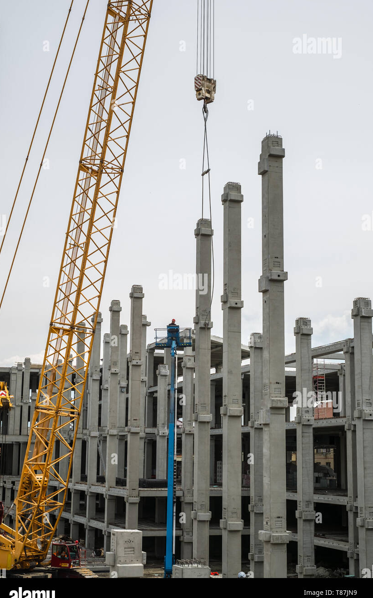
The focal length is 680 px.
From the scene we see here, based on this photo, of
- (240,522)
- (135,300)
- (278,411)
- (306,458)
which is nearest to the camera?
(278,411)

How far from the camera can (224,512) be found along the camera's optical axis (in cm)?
3115

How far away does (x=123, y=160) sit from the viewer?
35408mm

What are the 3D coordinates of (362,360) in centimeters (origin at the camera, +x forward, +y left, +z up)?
(3343, -870, -306)

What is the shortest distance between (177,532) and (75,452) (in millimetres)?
17581

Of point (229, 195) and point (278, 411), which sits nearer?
point (278, 411)

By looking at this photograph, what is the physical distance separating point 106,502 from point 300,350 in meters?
19.2

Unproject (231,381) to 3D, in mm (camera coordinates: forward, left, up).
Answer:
(31330, -2103, -3838)

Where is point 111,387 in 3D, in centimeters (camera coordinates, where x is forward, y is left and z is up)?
(4803, 536, -631)

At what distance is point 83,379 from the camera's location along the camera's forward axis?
37.4 metres

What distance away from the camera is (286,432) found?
184 feet

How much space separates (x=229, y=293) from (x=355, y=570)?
15.8 metres

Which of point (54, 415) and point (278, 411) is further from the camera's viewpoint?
point (54, 415)

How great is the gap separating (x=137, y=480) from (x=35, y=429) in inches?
440

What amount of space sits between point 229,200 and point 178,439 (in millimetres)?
41324

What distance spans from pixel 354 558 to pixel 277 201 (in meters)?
19.7

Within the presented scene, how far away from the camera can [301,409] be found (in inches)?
1445

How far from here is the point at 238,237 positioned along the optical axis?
106ft

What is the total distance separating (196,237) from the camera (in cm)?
3709

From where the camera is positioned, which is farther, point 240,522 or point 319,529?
point 319,529

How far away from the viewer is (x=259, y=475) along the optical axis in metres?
39.5

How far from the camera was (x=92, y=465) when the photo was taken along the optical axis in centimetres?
5253

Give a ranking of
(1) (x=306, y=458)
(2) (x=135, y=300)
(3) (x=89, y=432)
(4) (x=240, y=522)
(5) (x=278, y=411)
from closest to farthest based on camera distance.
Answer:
1. (5) (x=278, y=411)
2. (4) (x=240, y=522)
3. (1) (x=306, y=458)
4. (2) (x=135, y=300)
5. (3) (x=89, y=432)
